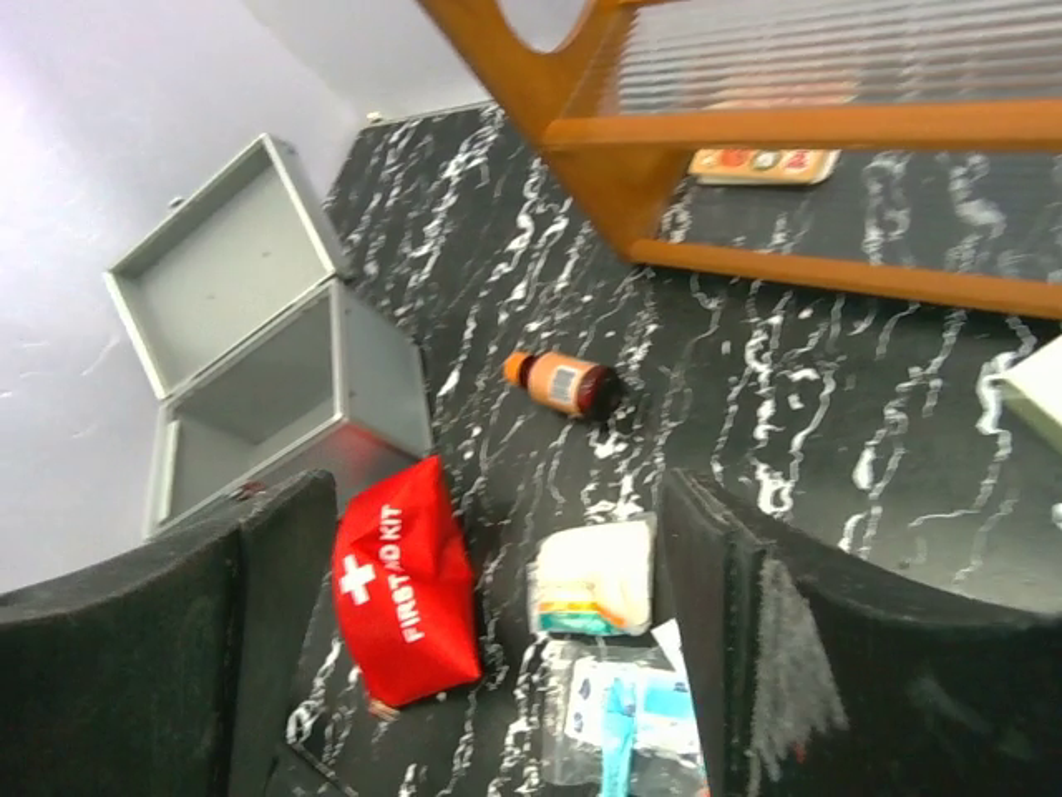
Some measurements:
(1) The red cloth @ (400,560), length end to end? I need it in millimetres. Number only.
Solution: 164
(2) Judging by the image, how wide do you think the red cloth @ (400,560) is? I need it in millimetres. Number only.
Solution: 106
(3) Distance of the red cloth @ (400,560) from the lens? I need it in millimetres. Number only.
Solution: 484
